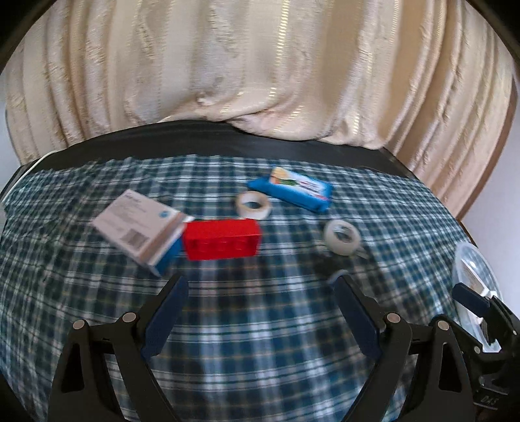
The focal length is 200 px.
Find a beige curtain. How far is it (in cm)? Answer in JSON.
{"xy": [260, 71], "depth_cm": 32.3}
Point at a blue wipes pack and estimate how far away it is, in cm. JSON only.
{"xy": [292, 188], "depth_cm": 24.0}
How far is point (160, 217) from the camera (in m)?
0.177
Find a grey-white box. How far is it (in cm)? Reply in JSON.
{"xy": [140, 225], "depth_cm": 16.6}
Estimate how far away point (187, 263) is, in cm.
17.2
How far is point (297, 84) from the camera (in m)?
0.357
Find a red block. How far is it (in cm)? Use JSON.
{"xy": [222, 239], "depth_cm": 16.3}
